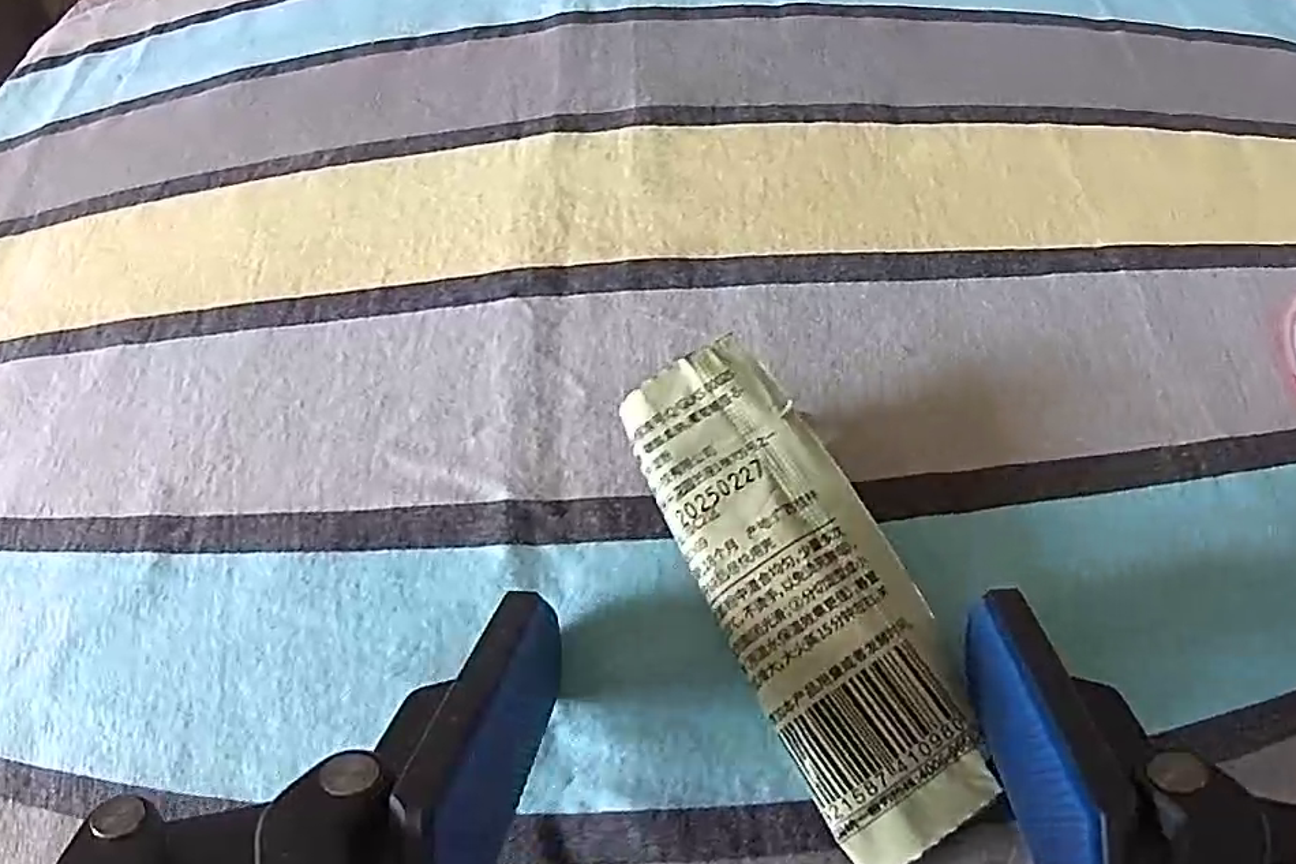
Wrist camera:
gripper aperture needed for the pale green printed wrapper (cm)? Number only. 2.7
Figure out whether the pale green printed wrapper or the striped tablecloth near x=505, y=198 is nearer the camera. pale green printed wrapper
